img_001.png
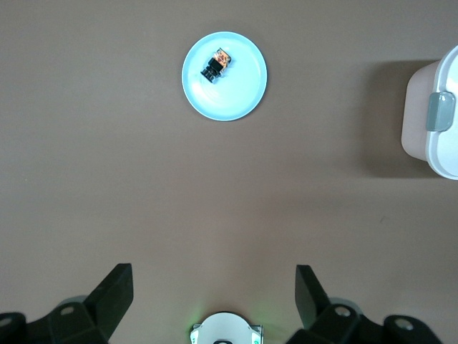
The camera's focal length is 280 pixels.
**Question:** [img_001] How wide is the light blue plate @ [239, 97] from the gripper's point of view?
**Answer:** 186 mm.

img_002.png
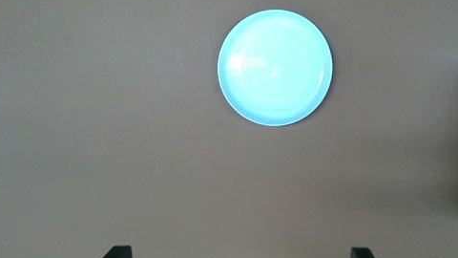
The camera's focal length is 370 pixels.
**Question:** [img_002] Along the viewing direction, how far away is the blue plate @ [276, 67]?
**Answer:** 610 mm.

